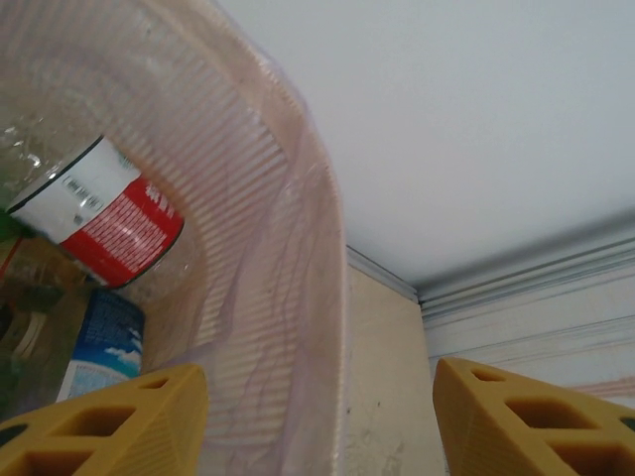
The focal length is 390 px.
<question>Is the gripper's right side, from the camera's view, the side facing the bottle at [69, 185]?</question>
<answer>no</answer>
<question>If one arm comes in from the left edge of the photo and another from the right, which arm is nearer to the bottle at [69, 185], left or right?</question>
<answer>left</answer>
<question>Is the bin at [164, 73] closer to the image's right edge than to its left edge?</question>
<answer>no</answer>
